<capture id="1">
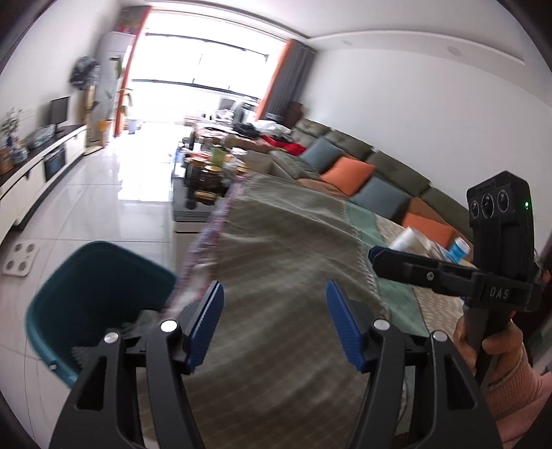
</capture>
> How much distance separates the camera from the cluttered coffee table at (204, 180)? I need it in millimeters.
1012 mm.
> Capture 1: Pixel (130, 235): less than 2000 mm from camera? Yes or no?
Yes.
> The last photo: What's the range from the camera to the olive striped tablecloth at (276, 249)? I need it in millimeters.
257 mm.
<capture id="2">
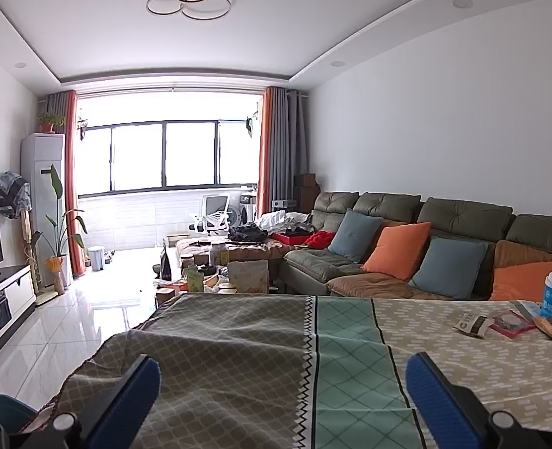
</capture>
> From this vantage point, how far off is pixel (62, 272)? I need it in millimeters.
2603 mm.
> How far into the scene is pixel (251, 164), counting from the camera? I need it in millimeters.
5160 mm.
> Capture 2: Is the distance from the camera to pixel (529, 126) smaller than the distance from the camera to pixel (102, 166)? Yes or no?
Yes.
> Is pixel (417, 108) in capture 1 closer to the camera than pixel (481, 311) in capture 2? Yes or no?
No.
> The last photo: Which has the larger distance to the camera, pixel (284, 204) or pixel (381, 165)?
Pixel (284, 204).
